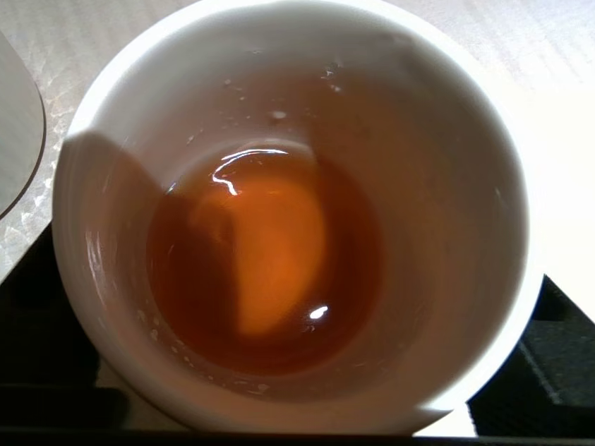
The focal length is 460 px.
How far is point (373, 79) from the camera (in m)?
0.107
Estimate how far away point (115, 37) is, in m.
0.213
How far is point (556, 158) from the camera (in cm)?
19.6
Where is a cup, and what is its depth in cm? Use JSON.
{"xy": [423, 145], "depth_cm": 11.0}
